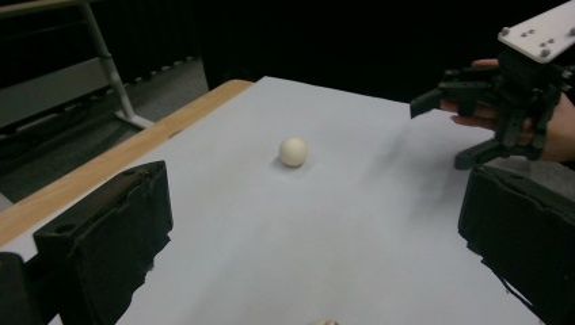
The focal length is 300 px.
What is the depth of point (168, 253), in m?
0.310
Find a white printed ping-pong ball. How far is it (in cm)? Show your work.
Location: (292, 146)
Edges: (293, 137), (293, 165)
Span in the image = 165 − 137 = 28 px
True span ≈ 3.9 cm
Depth = focal length × true span ÷ span in the image = 300 × 3.9 ÷ 28 = 41.8 cm
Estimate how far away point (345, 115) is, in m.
0.520
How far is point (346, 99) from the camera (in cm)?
56.9
